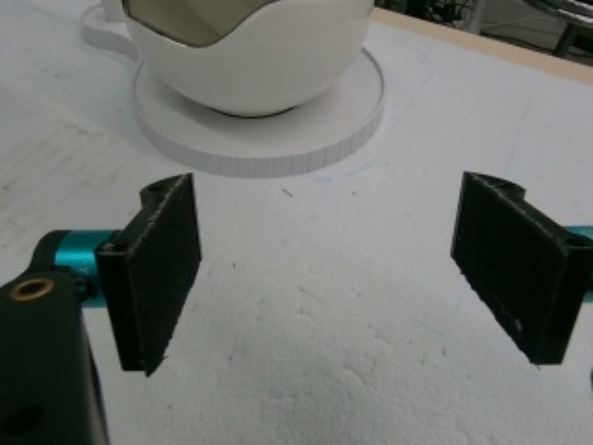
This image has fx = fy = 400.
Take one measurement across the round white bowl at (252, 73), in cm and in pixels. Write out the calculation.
Actual span ≈ 11.2 cm
Edge pixels: (143, 58), (354, 58)
Span in the image = 354 - 143 = 211 px
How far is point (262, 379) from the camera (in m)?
0.16
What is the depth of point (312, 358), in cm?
16.2
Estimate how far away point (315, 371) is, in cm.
15.9
